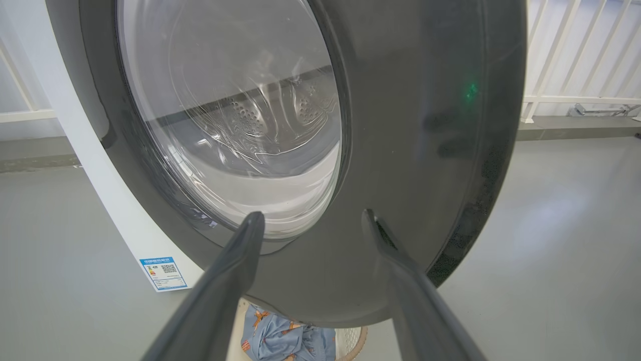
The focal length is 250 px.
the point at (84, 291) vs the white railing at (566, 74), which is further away The white railing at (566, 74).
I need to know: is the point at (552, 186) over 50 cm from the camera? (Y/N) Y.
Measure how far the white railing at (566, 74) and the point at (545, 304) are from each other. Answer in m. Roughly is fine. 1.47 m.
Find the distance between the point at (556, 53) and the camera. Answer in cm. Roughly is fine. 126 cm.
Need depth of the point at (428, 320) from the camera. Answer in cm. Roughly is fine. 6 cm.
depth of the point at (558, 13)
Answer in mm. 1174 mm.
